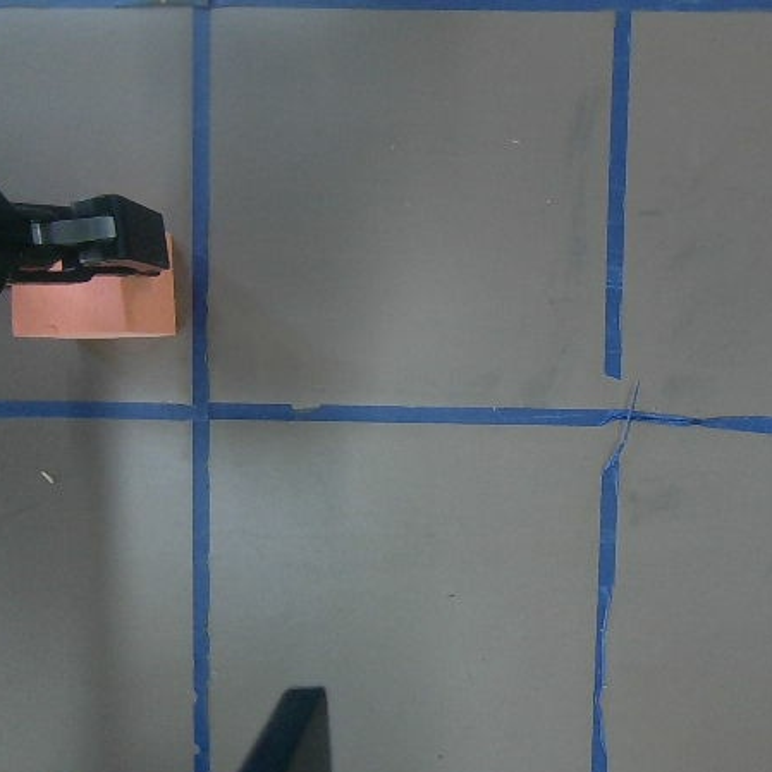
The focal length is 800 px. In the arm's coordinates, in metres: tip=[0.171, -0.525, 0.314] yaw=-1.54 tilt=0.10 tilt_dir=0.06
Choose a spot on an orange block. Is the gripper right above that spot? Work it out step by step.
Orange block: pixel (134, 305)
Going straight down, the gripper lands at: (534, 510)
Gap right in the image ≈ -0.210 m
Gap up in the image ≈ 0.120 m
Image right, in the arm's axes = (cos(yaw), sin(yaw)) = (cos(-1.54), sin(-1.54)) = (0.031, -1.000)
Image up, in the arm's axes = (-sin(yaw), cos(yaw)) = (1.000, 0.031)
Move = gap right × image right + gap up × image up = -0.210 × (0.031, -1.000) + 0.120 × (1.000, 0.031) = (0.113, 0.214) m
Goal = tip + move = (0.171, -0.525) + (0.113, 0.214) = (0.284, -0.311) m
Distance to move = √(0.113² + 0.214²) = 0.242 m
Lined up (within 0.02 m)? 0.242 ≥ 0.02, so no
